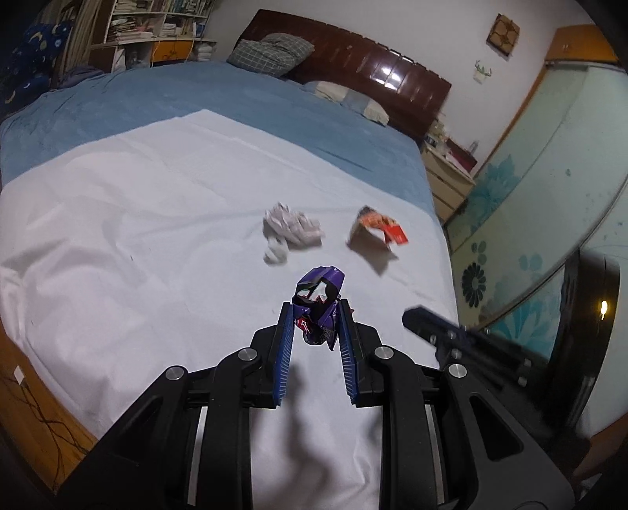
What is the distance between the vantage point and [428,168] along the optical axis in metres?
1.611

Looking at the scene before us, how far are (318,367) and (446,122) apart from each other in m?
2.171

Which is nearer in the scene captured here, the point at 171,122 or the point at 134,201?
the point at 134,201

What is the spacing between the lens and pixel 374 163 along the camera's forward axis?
0.765 m

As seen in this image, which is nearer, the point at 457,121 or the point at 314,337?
the point at 314,337

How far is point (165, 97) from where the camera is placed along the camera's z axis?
2.000 ft

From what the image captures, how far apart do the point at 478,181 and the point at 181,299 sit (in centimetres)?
224.9

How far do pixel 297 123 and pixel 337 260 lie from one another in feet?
2.166

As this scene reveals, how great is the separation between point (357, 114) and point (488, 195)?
1.135 meters

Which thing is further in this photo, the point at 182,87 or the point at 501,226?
the point at 501,226

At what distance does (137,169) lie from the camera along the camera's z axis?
306 millimetres

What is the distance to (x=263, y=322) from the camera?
0.701 feet

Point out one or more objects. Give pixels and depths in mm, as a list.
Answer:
- crumpled purple wrapper (320, 302): 121 mm
- crumpled white paper wad (292, 230): 323 mm
- torn red-orange carton (396, 233): 369 mm
- white sheet (137, 204): 257 mm

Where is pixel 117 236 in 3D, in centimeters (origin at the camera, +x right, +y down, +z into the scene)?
(-22.4, -1.7, 20.9)

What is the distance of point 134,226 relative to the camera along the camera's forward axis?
0.232m

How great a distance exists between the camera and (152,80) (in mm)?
726

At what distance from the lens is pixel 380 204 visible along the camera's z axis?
21.57 inches

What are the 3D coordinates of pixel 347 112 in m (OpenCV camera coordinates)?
(0.210, -0.847, 1.283)
